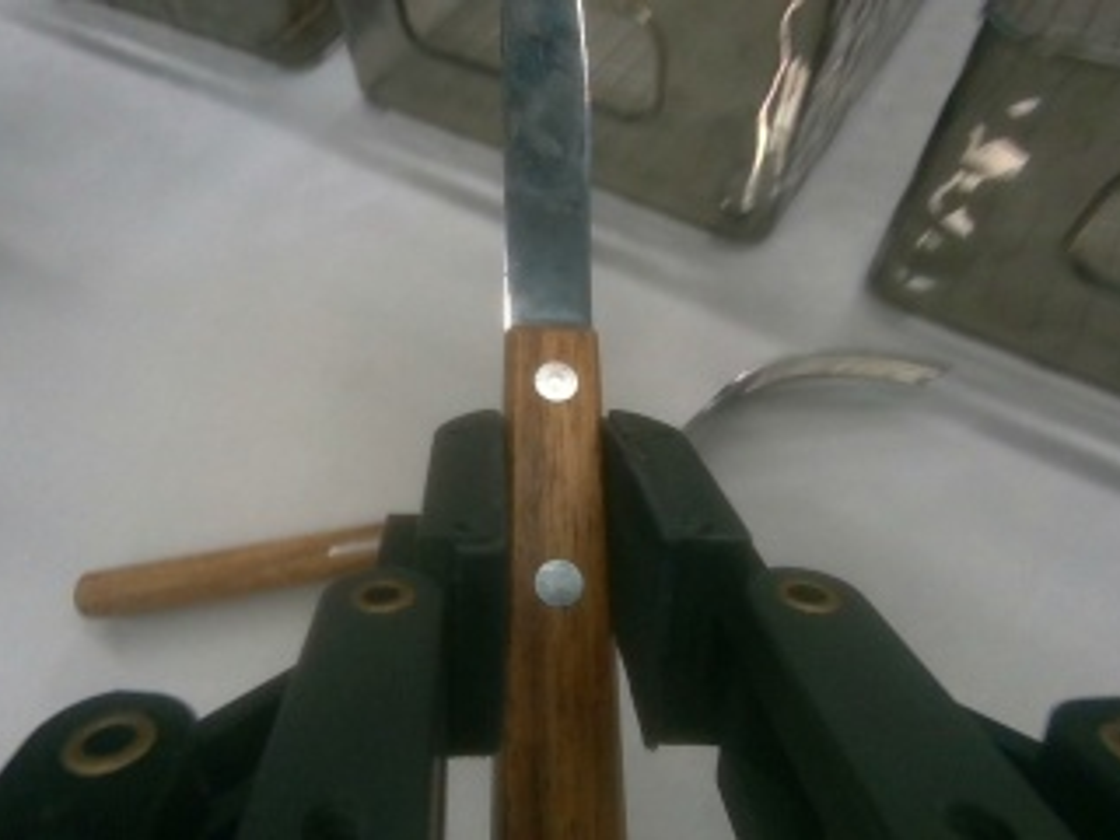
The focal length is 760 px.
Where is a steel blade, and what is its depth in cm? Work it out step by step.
Position in the image: (544, 71)
Edges: (504, 163), (591, 162)
Size in the image = √((591 - 504)² + (163 - 162)²) = 87 px
Real size ≈ 1.3 cm
Depth = focal length × real size / size in the image = 760 × 1.3 / 87 = 11.4 cm
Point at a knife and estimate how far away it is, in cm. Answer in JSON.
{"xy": [561, 719], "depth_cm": 7.4}
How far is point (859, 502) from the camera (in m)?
0.175
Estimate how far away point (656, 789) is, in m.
0.148
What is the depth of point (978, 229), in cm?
16.7
